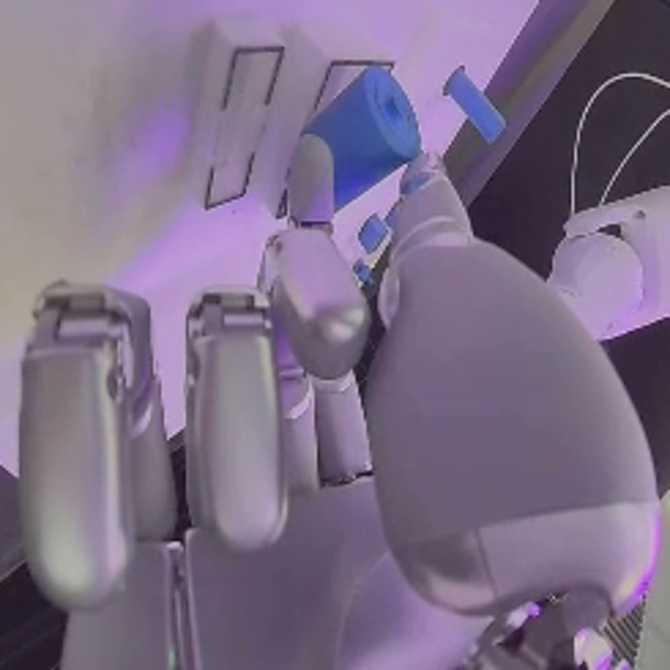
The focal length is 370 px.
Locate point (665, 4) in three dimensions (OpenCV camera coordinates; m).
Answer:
(0.571, -0.442, 0.355)

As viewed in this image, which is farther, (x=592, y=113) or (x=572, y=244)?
(x=592, y=113)

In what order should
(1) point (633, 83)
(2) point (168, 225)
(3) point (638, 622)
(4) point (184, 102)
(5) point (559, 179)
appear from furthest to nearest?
(3) point (638, 622), (5) point (559, 179), (1) point (633, 83), (2) point (168, 225), (4) point (184, 102)

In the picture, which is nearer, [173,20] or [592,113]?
[173,20]

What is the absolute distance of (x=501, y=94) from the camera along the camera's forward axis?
32.5 centimetres

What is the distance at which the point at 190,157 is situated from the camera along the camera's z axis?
0.121 metres

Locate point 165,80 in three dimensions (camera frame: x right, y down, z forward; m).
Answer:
(-0.052, -0.058, 0.093)

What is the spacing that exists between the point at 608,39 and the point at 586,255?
445 mm

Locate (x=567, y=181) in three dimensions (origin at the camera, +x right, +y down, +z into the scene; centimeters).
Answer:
(44.8, -22.7, 59.0)

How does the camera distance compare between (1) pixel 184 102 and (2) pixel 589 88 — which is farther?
(2) pixel 589 88

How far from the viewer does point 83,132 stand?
8.6 cm

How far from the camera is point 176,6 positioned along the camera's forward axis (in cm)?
7.8

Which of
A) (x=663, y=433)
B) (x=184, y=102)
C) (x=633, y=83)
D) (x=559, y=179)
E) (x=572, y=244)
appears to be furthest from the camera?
(x=663, y=433)

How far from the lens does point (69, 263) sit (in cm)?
11.5

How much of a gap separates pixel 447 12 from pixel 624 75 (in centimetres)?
55.9

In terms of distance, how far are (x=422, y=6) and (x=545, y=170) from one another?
60.7 centimetres

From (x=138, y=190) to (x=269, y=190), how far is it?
2.14 inches

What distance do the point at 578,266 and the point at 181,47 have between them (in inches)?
13.62

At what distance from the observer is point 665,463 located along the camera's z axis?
0.813m

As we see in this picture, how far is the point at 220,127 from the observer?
109 millimetres

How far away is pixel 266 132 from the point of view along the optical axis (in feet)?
0.409

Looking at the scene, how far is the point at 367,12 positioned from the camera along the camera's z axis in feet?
0.413

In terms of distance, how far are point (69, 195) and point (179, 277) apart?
0.258 ft
